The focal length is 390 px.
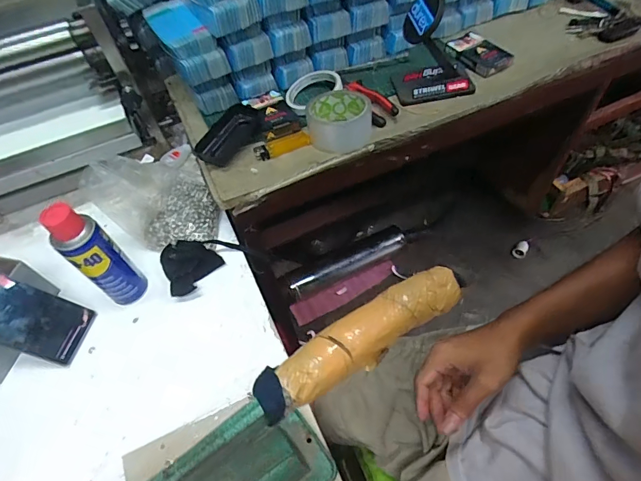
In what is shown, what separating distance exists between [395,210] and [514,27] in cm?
64.8

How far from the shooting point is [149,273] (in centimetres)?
57.5

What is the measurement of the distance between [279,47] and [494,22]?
41.9 cm

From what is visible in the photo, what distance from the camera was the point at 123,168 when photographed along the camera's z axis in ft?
1.79

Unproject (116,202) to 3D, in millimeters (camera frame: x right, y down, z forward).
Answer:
(-290, -54, 554)

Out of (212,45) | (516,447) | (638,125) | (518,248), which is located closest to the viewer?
(516,447)

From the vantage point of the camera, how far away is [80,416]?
472 millimetres

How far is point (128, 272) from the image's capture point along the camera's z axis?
0.52 meters

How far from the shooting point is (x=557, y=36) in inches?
27.97

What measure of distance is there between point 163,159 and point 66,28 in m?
0.23

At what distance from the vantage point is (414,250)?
1.33 meters

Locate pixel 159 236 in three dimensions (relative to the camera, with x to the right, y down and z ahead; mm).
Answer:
(-239, -6, 582)

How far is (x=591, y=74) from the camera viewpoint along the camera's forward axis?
0.69 metres

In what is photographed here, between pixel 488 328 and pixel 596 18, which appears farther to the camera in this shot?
pixel 596 18

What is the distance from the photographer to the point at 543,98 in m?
0.69

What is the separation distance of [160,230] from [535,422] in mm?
541

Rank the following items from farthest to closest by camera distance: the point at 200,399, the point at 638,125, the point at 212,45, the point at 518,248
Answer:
the point at 518,248
the point at 638,125
the point at 212,45
the point at 200,399

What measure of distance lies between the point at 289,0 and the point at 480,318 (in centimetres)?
103.6

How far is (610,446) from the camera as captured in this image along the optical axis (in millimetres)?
330

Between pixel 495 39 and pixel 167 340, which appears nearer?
pixel 167 340

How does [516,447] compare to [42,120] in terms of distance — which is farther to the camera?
[42,120]

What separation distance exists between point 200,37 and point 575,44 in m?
0.62

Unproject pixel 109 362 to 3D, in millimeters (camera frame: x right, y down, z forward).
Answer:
(-272, 157, 504)
